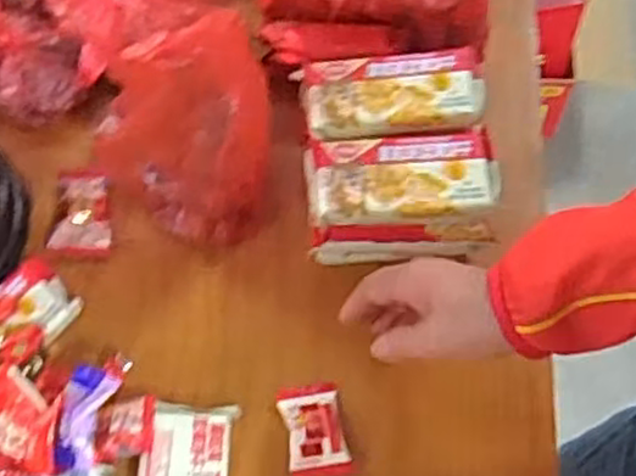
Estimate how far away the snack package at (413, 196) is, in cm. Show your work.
Edge pixels: (307, 205), (499, 189)
Actual size ~ 14.8 cm
Size in pixels = sqrt((499 - 307)**2 + (205 - 189)**2) = 193 px
Focal length ~ 860 px
Distance from the camera = focal length * actual size / size in pixels = 860 * 14.8 / 193 = 65.9 cm
